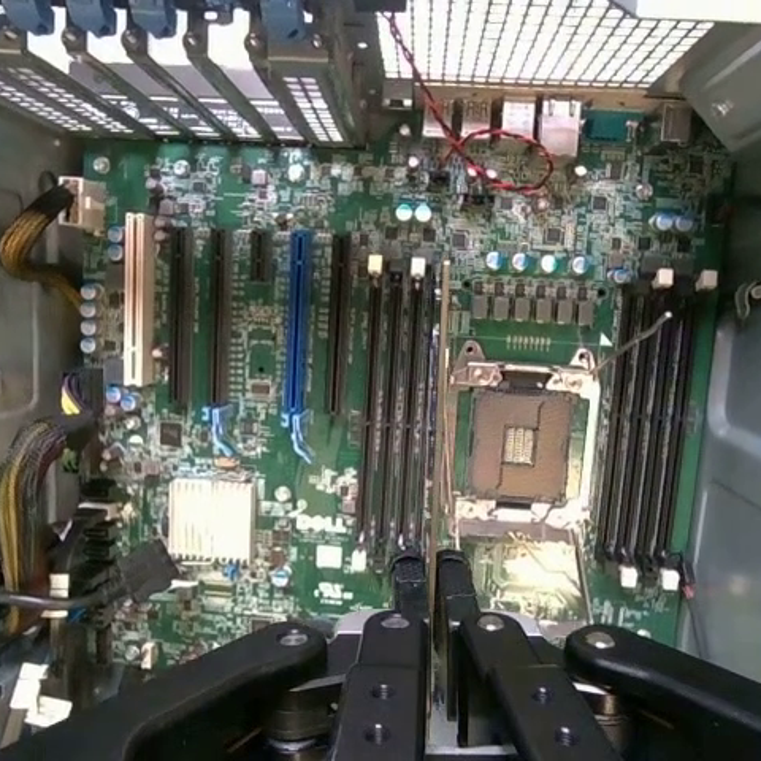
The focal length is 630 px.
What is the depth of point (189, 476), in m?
0.335
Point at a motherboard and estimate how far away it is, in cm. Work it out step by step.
Location: (370, 355)
Endpoints: (106, 401), (708, 373)
Span in the image = √((708 − 106)² + (401 − 373)²) = 603 px
True span ≈ 30.7 cm
Distance = focal length × true span / span in the image = 630 × 30.7 / 603 = 32.1 cm
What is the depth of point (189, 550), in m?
0.332
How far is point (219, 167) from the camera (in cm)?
31.4
